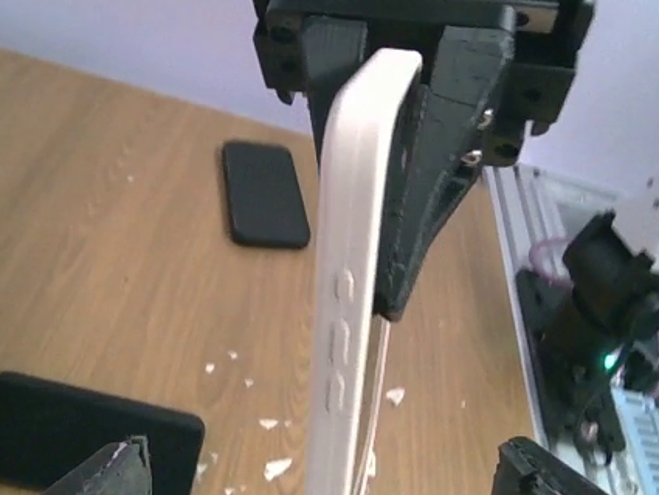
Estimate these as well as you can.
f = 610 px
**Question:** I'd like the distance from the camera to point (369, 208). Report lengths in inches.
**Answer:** 5 in

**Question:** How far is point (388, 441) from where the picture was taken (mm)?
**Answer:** 455 mm

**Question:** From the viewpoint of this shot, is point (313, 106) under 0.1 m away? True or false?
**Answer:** false

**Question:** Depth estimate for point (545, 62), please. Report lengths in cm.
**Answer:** 19 cm

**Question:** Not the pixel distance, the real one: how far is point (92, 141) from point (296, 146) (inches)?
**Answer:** 9 in

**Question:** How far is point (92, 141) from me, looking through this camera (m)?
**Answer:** 0.60 m

